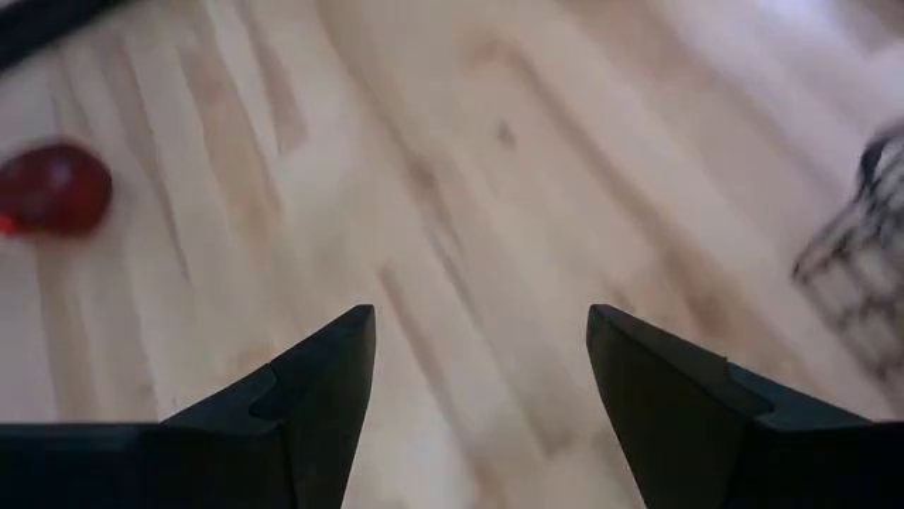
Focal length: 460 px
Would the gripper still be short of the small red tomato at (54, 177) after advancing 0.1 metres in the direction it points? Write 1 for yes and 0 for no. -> 1
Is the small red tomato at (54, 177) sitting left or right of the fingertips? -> left
